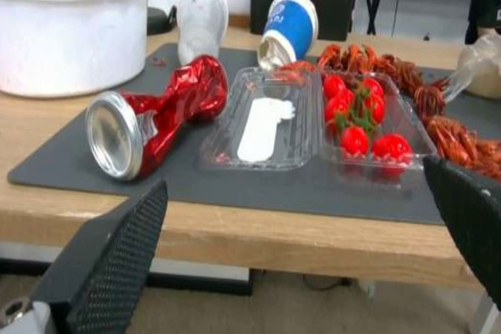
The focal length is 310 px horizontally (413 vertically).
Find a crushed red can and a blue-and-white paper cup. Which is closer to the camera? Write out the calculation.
Crushed red can: pixel (131, 127), depth ≈ 23.7 cm
Blue-and-white paper cup: pixel (292, 25), depth ≈ 48.0 cm
Compare the depths: 23.7 < 48.0
Closer to the camera: crushed red can
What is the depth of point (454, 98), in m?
0.455
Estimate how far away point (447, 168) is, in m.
0.102
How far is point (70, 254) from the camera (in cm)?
7.8
